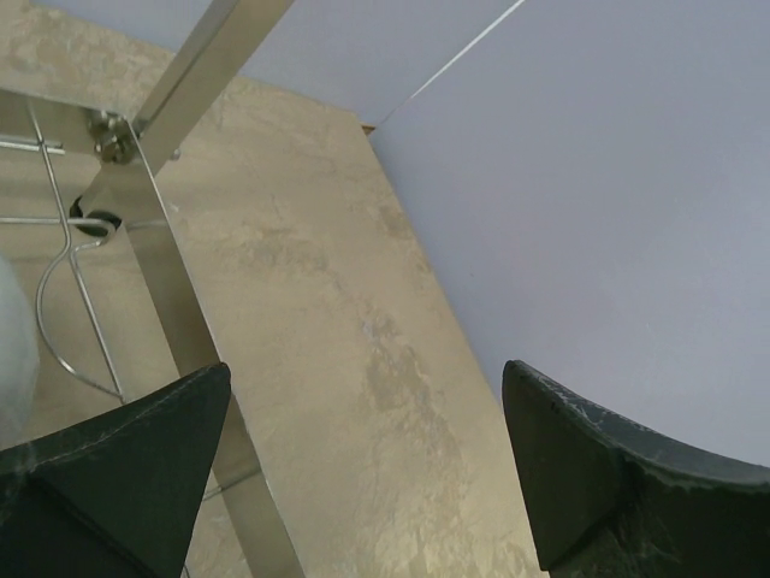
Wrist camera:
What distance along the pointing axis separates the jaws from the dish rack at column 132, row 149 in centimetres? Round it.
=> 10 cm
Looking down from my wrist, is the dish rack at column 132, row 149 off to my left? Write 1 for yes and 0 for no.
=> 1
